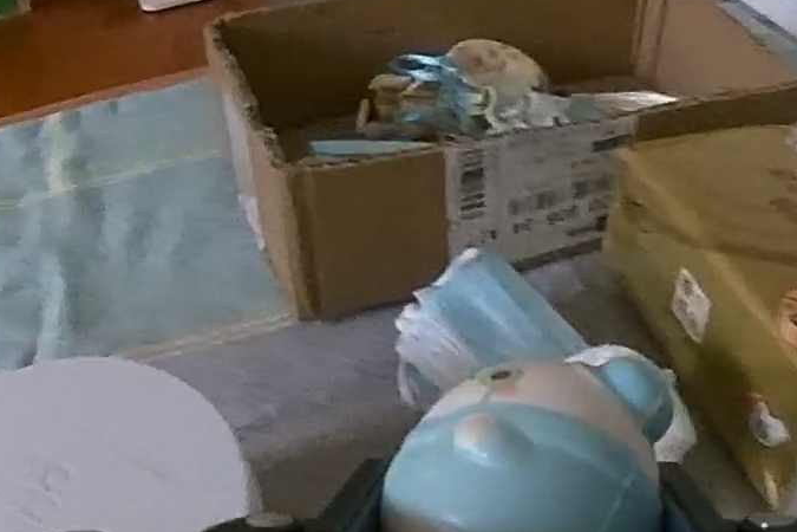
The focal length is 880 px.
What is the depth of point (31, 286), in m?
0.323
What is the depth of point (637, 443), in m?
0.132
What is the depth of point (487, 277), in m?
0.288
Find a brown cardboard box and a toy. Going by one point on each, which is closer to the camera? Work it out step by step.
Brown cardboard box: pixel (346, 232), depth ≈ 29.4 cm
Toy: pixel (523, 488), depth ≈ 12.1 cm
Compare the depths: 12.1 < 29.4
Closer: toy
